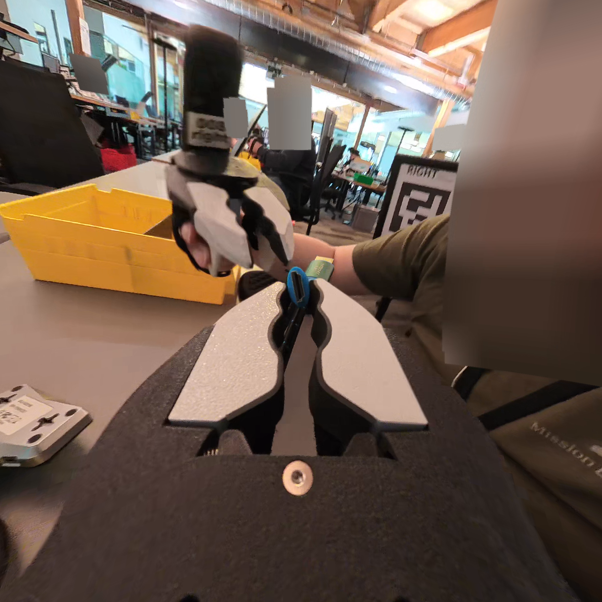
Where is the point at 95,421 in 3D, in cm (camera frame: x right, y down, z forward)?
(-18.3, 10.7, 22.5)

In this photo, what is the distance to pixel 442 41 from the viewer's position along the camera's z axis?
4265 mm

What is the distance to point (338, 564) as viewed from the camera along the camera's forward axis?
0.040 meters

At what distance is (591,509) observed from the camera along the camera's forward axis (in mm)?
190

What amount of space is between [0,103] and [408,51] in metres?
6.080

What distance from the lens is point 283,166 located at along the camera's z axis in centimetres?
199.8

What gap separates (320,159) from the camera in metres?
1.785

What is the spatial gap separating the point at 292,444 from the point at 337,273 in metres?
0.297

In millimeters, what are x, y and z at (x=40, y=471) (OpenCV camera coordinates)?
(-193, 127, 187)

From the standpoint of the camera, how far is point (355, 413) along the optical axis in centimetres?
6.5

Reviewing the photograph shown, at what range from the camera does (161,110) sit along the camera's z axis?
4958 mm

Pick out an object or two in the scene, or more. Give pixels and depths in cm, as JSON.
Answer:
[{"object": "grey table", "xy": [81, 332], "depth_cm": 30.4}, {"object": "yellow plastic bin", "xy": [97, 241], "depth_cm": 33.7}]

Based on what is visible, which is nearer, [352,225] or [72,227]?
[72,227]

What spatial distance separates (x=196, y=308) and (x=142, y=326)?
0.261ft

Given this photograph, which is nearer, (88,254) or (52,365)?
(52,365)

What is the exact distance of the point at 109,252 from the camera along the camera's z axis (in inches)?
13.67

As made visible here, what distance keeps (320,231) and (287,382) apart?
3645 mm

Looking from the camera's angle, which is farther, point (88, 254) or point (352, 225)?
point (352, 225)
